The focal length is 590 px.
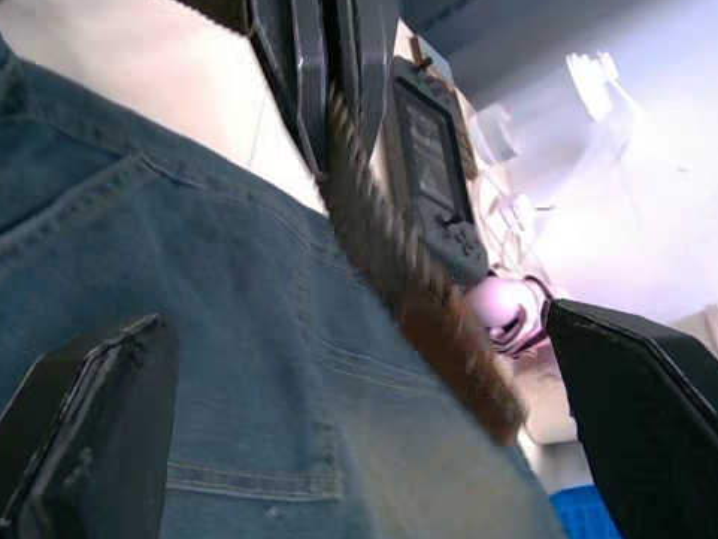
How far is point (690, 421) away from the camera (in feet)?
0.220

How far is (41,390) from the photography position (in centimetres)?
6.5

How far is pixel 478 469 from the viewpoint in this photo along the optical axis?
15.34 inches

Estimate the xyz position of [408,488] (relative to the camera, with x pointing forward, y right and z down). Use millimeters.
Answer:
(311, 26, 117)

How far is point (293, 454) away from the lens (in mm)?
254

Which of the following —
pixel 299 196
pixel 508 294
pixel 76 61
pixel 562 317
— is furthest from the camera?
pixel 508 294

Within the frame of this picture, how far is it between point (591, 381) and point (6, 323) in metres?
0.173

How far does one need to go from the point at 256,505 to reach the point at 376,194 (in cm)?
15.8

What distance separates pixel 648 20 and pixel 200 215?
0.781 metres

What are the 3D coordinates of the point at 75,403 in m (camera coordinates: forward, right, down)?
(0.064, -0.032, 0.015)

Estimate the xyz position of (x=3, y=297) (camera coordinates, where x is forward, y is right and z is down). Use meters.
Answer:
(0.180, -0.115, 0.009)

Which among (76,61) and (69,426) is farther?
(76,61)

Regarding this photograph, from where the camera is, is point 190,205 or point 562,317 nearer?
point 562,317

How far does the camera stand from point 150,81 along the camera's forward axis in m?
0.283

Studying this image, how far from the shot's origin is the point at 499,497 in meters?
0.392

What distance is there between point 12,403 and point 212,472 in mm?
170

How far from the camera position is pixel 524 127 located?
2.422 feet

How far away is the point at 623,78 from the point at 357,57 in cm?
71.2

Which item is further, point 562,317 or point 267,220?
point 267,220

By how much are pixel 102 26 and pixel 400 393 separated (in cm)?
25.6

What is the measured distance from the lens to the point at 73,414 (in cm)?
6.2

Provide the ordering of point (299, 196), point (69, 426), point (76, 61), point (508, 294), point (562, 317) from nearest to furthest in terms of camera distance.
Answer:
1. point (69, 426)
2. point (562, 317)
3. point (76, 61)
4. point (299, 196)
5. point (508, 294)

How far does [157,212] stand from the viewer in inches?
9.76
